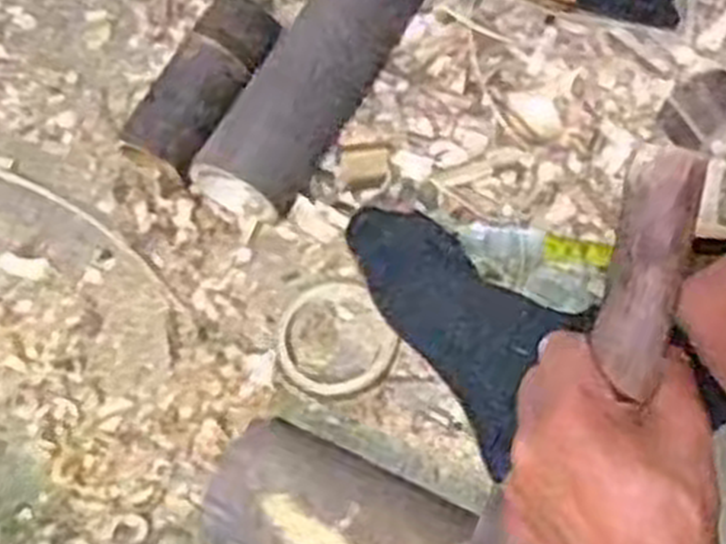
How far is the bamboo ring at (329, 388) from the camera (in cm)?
68.8
